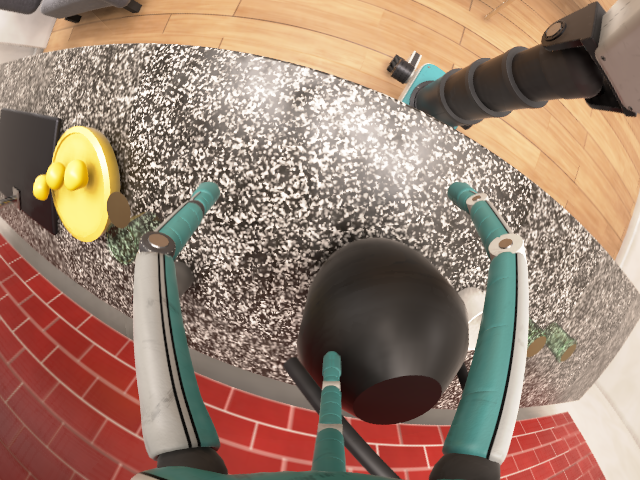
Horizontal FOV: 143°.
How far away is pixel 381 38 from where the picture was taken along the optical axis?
98.5 centimetres

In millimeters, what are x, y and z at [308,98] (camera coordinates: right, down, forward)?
(-16, -201, 326)

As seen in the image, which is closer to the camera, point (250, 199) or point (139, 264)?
point (139, 264)

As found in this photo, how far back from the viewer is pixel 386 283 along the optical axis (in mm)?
237

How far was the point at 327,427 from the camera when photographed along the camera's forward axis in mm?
119

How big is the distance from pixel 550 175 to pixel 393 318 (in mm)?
1769

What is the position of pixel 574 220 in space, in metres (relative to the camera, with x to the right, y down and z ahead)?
(0.548, -0.042, 0.357)

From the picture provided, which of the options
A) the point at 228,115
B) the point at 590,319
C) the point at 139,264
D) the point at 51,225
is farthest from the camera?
the point at 590,319

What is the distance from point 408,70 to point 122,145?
0.917 meters

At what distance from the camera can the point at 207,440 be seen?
3.7 cm

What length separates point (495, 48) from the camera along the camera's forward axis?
3.032ft

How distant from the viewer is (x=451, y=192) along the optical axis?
5.79 inches

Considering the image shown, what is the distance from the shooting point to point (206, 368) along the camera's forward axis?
669mm

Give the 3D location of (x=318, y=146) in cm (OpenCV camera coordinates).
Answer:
(-0.2, -13.3, 35.0)

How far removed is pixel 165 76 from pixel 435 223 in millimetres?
509

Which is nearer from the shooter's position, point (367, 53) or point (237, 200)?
point (237, 200)

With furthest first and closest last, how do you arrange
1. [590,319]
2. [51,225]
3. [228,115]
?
1. [590,319]
2. [51,225]
3. [228,115]

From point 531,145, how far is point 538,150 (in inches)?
2.83

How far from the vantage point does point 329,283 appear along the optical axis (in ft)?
0.919

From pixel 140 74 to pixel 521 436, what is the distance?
1.479 m

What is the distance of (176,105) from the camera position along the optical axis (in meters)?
0.330

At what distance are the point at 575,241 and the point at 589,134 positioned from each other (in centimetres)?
170.2

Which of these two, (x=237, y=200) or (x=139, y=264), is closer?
(x=139, y=264)
